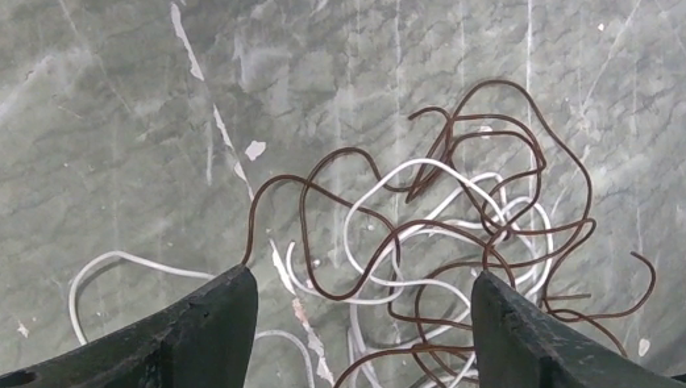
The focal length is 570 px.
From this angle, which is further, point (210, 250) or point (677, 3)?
point (677, 3)

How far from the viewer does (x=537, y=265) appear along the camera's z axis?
0.933 ft

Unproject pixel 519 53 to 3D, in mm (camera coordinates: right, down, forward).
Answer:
(89, -71, 282)

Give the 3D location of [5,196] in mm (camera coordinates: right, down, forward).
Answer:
(-116, 1, 205)

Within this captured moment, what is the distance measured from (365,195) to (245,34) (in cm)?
8.3

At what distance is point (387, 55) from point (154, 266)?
0.133 metres

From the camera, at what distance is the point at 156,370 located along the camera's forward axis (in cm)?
8.5

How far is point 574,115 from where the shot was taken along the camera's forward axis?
29.4cm

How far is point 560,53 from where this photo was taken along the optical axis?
291 millimetres

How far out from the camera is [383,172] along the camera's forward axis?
0.255 m

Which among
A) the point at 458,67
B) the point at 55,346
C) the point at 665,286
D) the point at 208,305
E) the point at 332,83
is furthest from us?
the point at 665,286

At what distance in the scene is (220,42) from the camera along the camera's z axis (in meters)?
0.231

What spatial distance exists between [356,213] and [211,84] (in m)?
0.080

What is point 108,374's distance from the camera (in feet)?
0.258

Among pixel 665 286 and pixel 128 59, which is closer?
pixel 128 59

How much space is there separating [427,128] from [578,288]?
0.122 metres

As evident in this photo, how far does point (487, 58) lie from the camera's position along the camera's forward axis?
0.276 metres
